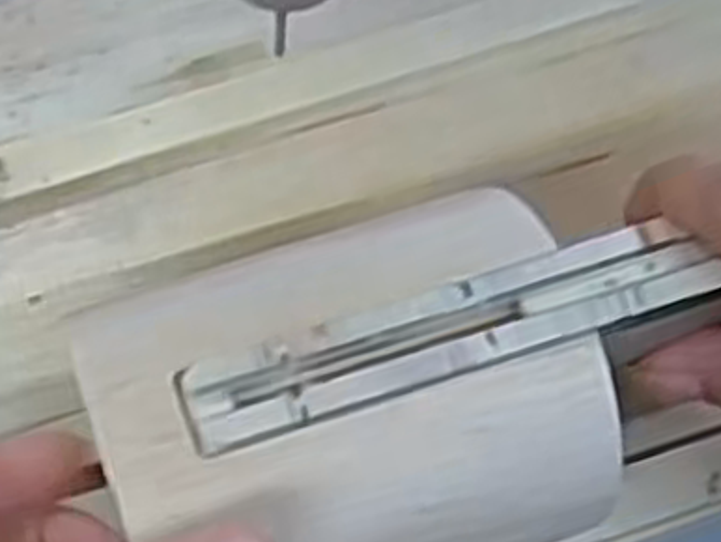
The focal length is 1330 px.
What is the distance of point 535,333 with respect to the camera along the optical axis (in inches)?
10.32

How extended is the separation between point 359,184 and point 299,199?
0.02m

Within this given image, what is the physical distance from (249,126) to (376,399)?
144 millimetres

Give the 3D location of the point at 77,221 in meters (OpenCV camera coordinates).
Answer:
(-0.078, -0.014, 0.363)

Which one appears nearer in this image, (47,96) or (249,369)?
(249,369)

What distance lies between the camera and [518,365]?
10.29 inches

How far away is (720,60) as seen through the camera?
1.303 feet

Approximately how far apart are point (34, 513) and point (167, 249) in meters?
0.10

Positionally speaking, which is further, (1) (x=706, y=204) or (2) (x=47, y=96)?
(2) (x=47, y=96)

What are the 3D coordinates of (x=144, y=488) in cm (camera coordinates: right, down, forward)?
(-4.0, 4.0, 24.4)

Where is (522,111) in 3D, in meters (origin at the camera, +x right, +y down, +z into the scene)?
(0.045, -0.045, 0.388)

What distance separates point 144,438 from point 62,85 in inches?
6.58

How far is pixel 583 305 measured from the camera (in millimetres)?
266

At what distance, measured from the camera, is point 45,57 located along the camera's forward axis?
387 millimetres

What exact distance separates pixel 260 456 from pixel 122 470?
26 mm

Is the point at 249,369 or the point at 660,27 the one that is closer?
the point at 249,369

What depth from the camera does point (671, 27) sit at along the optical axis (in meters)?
0.40

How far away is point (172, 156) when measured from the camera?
0.37 m

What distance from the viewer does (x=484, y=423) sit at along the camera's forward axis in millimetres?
261

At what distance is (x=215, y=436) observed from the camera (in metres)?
0.25

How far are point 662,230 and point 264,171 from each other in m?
0.13
